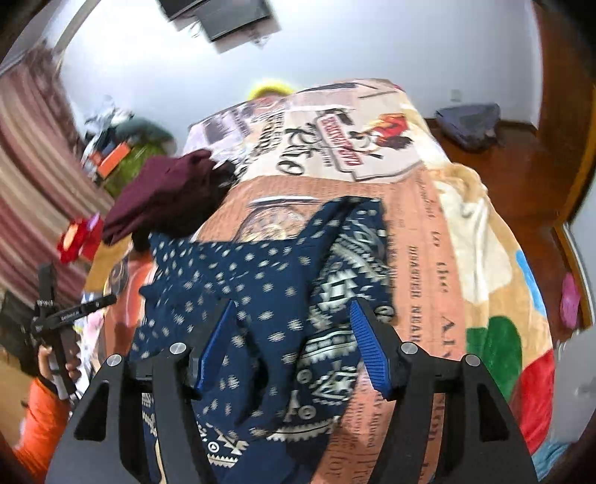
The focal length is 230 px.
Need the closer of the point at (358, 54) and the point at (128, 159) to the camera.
the point at (358, 54)

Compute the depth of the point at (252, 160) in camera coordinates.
52.3 centimetres

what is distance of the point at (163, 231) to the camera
41.4 centimetres

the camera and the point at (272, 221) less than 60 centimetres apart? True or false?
true

